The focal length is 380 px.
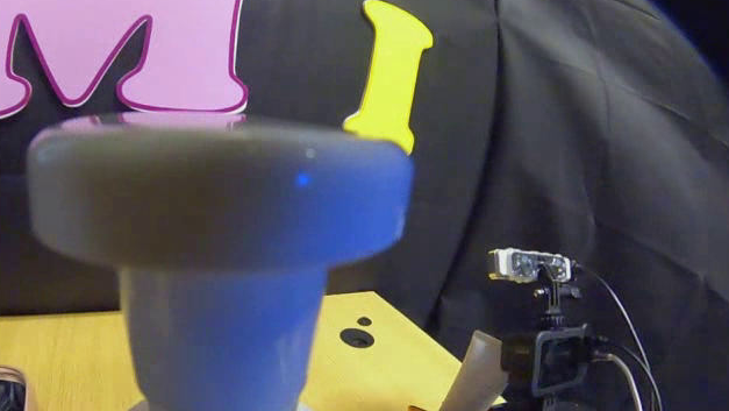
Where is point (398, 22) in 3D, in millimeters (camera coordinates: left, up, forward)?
(-85, 339, 549)

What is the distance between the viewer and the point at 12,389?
185 millimetres

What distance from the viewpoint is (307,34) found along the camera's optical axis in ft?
1.499

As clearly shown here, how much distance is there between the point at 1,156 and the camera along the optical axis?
25.7 centimetres

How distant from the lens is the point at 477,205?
80.7 centimetres

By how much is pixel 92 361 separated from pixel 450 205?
2.240ft

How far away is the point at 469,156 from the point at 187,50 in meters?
0.552

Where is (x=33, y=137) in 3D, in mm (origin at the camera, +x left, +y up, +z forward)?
(325, 107, 277)

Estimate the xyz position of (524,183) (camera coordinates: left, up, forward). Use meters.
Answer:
(-0.347, 0.071, 0.749)

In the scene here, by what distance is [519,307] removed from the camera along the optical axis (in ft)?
2.474

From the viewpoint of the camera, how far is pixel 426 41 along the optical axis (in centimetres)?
59.6

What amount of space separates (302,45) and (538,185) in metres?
0.543

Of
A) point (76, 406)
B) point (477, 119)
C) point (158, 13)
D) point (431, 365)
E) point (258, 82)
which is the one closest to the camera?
point (76, 406)

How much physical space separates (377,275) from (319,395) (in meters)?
0.325

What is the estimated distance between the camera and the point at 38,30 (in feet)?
0.790

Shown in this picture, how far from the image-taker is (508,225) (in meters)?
0.772

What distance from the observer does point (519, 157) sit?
2.461 feet

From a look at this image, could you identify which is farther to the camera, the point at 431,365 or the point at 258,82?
the point at 431,365

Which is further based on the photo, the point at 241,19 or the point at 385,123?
the point at 385,123

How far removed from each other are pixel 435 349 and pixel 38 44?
28.47 inches

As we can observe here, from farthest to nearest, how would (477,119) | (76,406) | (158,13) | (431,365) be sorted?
(477,119) → (431,365) → (158,13) → (76,406)

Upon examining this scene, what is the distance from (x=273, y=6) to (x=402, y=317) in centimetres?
60.0

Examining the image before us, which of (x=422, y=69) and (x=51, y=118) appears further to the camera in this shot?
(x=422, y=69)
